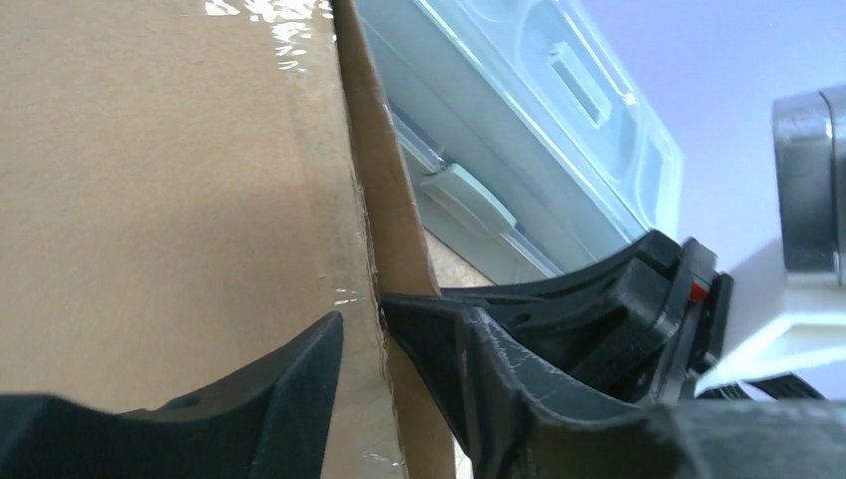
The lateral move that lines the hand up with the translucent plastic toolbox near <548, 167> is 0.107 meters right.
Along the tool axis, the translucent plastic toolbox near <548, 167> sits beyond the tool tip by 0.203 meters.
